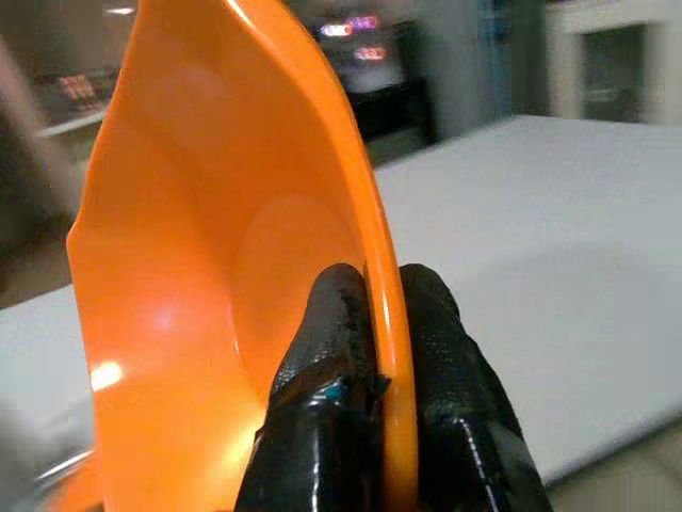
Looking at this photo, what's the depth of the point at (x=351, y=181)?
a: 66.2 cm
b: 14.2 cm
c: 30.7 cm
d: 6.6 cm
d
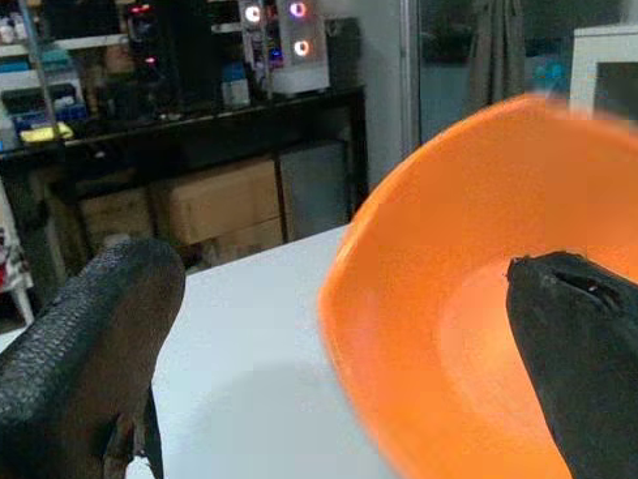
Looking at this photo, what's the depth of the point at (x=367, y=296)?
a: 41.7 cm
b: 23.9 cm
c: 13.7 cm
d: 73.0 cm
b
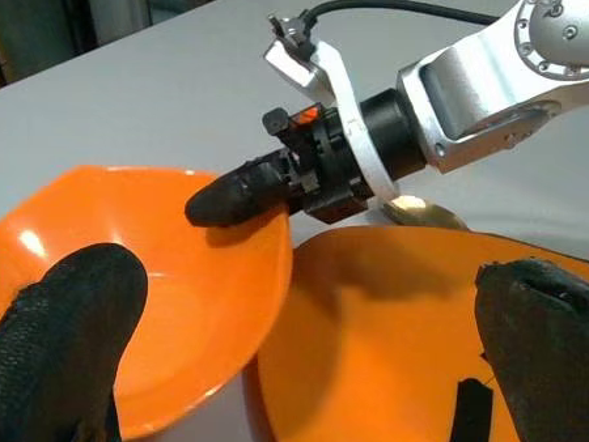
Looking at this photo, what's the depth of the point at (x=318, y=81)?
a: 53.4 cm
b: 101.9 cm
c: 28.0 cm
c
